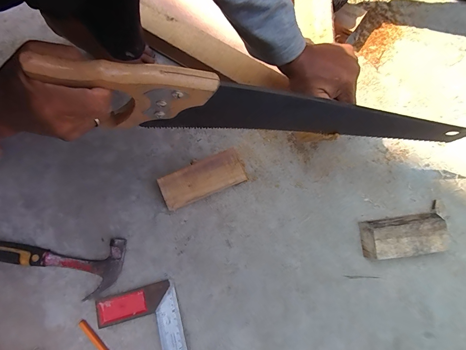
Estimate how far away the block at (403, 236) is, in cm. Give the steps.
Endpoints: (360, 242), (447, 229)
Actual size ~ 13.8 cm
Size in the image = sqrt((447 - 360)**2 + (242 - 229)**2) = 88 px
Focal length ~ 270 px
Depth = focal length * actual size / size in the image = 270 * 13.8 / 88 = 42.3 cm
